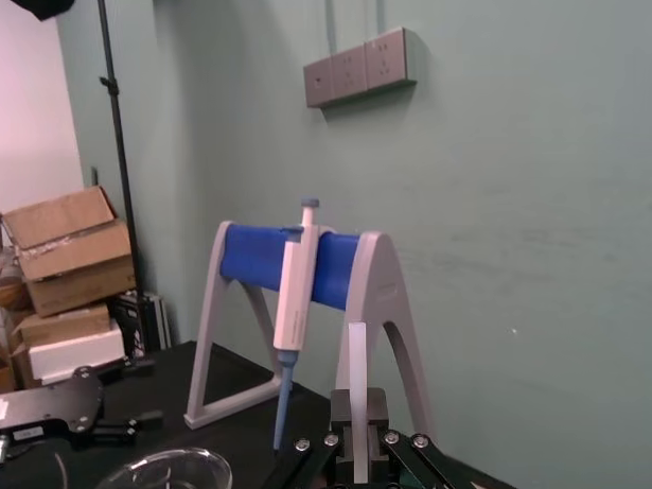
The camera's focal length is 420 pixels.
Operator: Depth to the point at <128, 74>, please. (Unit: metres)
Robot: Somewhere near 1.652 m.
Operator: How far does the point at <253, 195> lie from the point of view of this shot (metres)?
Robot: I'd say 1.149 m.
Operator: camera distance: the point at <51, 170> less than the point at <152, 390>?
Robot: No
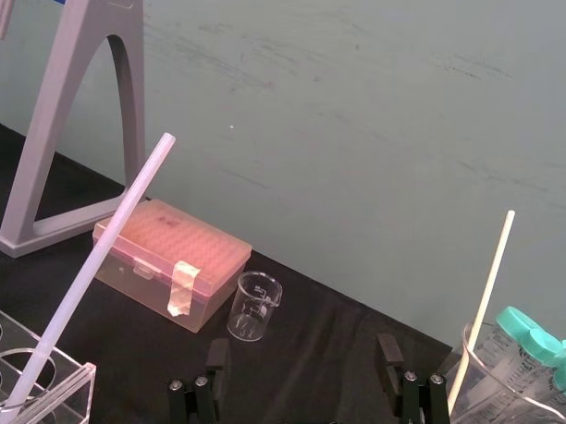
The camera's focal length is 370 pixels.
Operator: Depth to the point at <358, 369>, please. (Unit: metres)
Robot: Somewhere near 0.326 m.
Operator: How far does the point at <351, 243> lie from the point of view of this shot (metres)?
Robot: I'd say 0.700 m.
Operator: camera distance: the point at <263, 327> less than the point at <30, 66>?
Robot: Yes
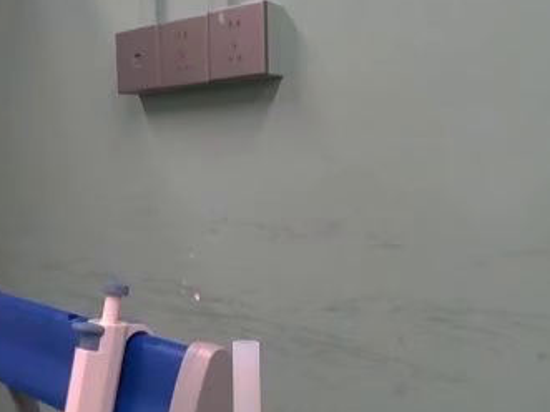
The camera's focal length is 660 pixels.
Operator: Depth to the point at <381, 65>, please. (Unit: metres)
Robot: Somewhere near 0.730 m.
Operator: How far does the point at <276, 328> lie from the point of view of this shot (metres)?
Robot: I'd say 0.825 m.
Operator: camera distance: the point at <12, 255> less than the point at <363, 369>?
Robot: No
